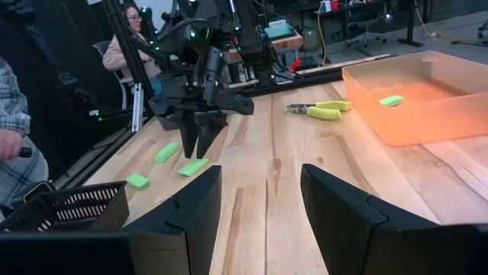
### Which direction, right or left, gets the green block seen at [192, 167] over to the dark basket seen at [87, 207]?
left

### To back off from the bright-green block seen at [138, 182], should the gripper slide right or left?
right

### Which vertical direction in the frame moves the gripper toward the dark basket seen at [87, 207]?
down

